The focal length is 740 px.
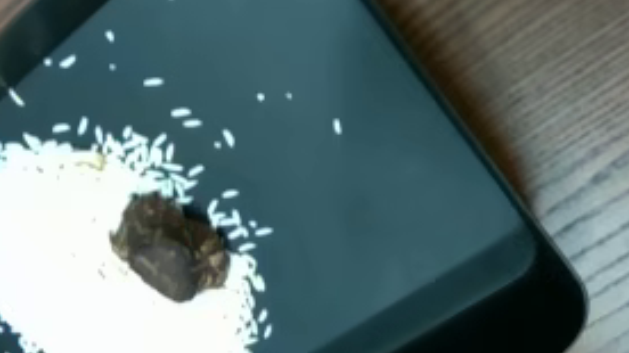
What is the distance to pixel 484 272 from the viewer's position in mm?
276

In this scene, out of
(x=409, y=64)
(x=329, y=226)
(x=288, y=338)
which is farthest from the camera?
(x=288, y=338)

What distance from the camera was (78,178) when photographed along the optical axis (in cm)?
27.5

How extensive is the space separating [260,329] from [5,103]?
0.125m

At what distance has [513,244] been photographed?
0.886ft

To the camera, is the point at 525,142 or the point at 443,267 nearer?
the point at 525,142

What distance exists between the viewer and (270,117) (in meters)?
0.258

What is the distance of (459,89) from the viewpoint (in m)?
0.249

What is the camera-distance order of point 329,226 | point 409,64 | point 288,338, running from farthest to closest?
point 288,338
point 329,226
point 409,64

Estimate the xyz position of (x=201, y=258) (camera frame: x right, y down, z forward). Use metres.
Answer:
(-0.040, 0.030, 0.267)

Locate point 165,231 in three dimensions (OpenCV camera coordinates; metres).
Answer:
(-0.053, 0.020, 0.266)

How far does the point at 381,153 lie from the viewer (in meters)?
0.259

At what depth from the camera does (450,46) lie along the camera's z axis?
244 millimetres

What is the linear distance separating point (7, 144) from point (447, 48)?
15.8 cm

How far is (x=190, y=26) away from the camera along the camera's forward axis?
248mm

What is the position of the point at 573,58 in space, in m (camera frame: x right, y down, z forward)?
(0.084, -0.038, 0.241)

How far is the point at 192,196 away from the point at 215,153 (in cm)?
2.0

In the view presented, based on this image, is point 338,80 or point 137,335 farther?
point 137,335

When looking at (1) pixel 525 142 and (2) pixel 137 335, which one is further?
(2) pixel 137 335

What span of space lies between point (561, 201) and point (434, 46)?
0.240 ft

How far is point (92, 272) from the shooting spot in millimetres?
291

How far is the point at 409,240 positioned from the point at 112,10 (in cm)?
12.8

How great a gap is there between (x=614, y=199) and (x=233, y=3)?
0.147m
